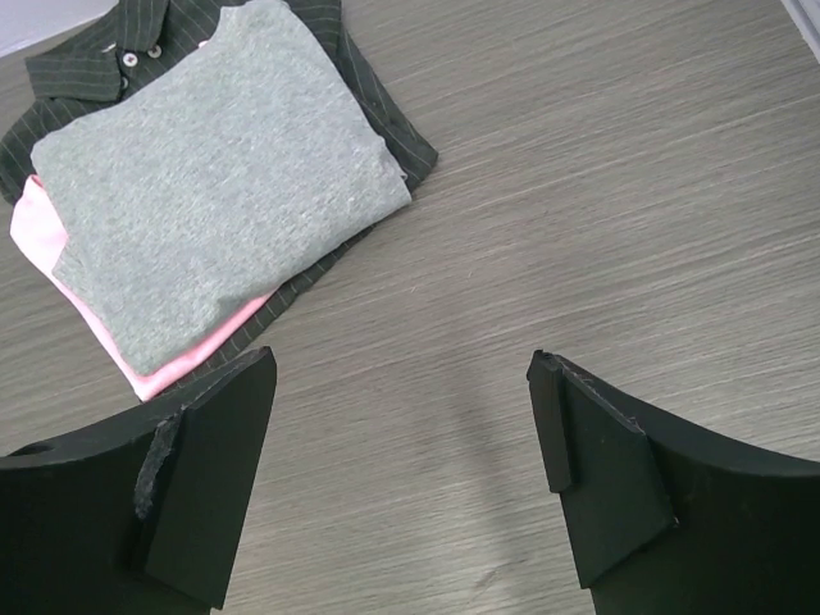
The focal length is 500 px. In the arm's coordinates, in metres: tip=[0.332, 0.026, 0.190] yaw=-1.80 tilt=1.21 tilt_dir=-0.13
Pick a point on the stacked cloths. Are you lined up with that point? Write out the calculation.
Stacked cloths: at (205, 192)
Going straight down, the gripper lands at: (475, 424)
Gap right in the picture: about -0.171 m
Gap up in the picture: about 0.150 m
Picture right, in the arm's axes = (cos(yaw), sin(yaw)) = (cos(-1.80), sin(-1.80)) = (-0.227, -0.974)
Picture up, in the arm's axes = (-sin(yaw), cos(yaw)) = (0.974, -0.227)
Move = gap right * picture right + gap up * picture up = -0.171 * (-0.227, -0.974) + 0.150 * (0.974, -0.227) = (0.185, 0.133) m
New position = tip + move = (0.332, 0.026) + (0.185, 0.133) = (0.517, 0.159) m
Length of the move = sqrt(0.185^2 + 0.133^2) = 0.228 m
Lined up (within 0.02 m)? 0.228 >= 0.02, so no
